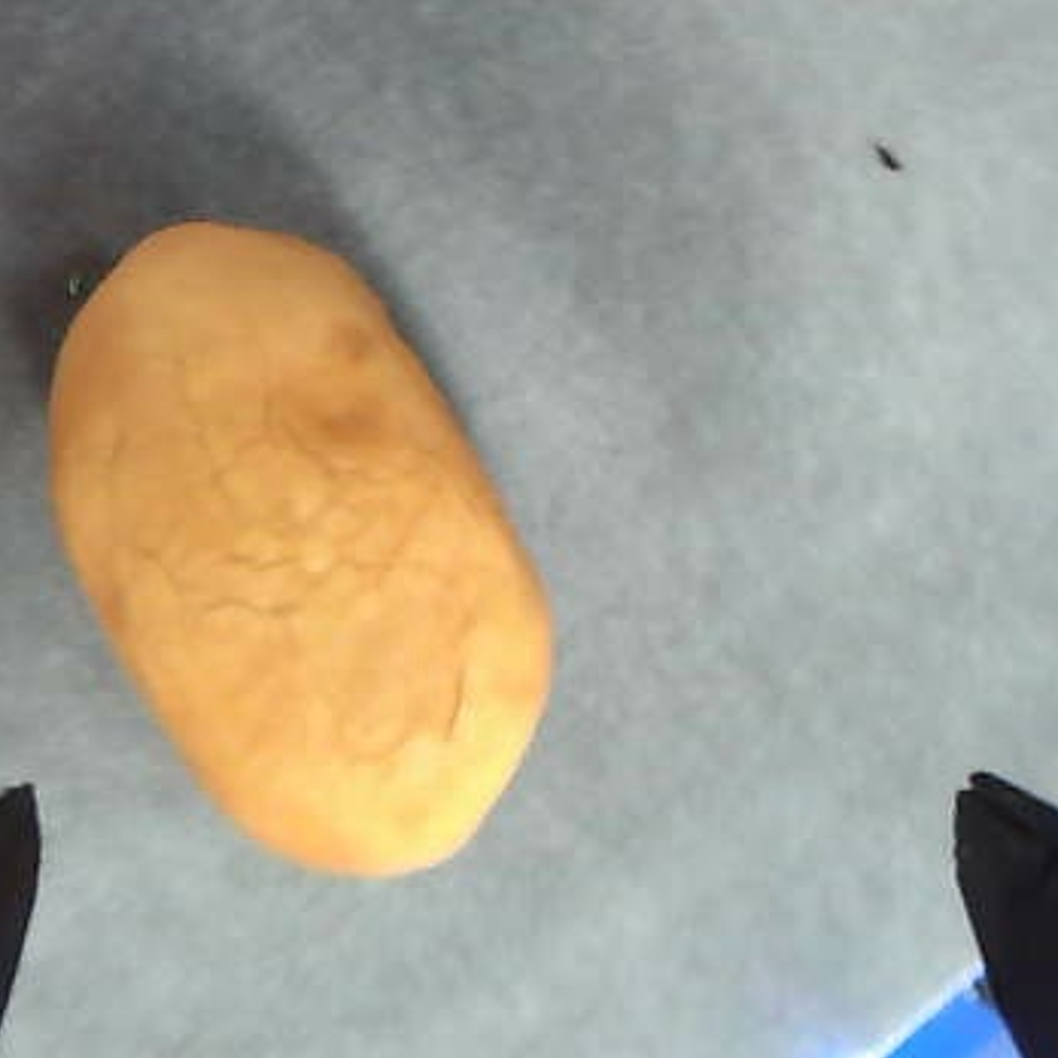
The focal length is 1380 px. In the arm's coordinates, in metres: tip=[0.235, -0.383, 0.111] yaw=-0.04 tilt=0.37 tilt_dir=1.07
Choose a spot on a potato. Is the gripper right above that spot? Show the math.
Potato: pixel (305, 570)
Spot straight below the gripper: (443, 750)
Offset right in the picture ≈ -0.017 m
Offset up in the picture ≈ 0.023 m
Picture right, in the arm's axes = (cos(yaw), sin(yaw)) = (cos(-0.04), sin(-0.04)) = (0.999, -0.040)
Picture up, in the arm's axes = (-sin(yaw), cos(yaw)) = (0.040, 0.999)
Move = offset right · picture right + offset up · picture up = -0.017 · (0.999, -0.040) + 0.023 · (0.040, 0.999) = (-0.016, 0.024) m
New position = tip + move = (0.235, -0.383) + (-0.016, 0.024) = (0.219, -0.359) m
Length of the move = √((-0.016)² + 0.024²) = 0.029 m
Lined up (within 0.02 m)? 0.029 ≥ 0.02, so no
